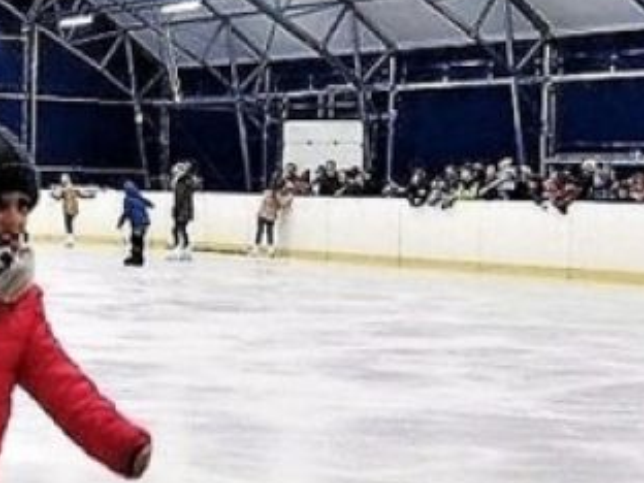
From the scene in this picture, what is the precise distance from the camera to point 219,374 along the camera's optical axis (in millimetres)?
10330

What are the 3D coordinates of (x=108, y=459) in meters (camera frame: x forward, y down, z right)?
(2.84, 0.34, -0.33)

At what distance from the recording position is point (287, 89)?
36.3 metres

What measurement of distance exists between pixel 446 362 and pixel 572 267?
11.5 m

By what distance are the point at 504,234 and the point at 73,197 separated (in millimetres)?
9109

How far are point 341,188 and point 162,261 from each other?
5.09 meters

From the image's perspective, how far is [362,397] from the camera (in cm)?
946

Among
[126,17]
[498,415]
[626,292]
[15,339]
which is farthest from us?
[126,17]

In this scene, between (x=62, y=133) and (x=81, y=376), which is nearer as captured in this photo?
(x=81, y=376)

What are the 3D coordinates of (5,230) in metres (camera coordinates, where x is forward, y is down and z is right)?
(2.82, -0.02, -0.49)

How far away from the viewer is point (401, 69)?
34.0m

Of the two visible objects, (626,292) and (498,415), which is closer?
(498,415)

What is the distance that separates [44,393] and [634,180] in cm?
2292

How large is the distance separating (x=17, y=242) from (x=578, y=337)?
439 inches

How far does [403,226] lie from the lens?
999 inches

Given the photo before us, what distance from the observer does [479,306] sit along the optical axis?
56.2ft

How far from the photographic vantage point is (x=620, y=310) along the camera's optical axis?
1695 centimetres

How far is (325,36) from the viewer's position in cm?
3473

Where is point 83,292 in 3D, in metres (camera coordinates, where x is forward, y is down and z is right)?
(17.73, 0.49, -2.33)

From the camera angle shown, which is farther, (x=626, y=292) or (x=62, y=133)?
(x=62, y=133)

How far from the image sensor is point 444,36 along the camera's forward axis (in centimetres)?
3285

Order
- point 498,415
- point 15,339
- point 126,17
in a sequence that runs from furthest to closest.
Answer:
point 126,17 → point 498,415 → point 15,339

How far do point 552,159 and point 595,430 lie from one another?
22.8 m
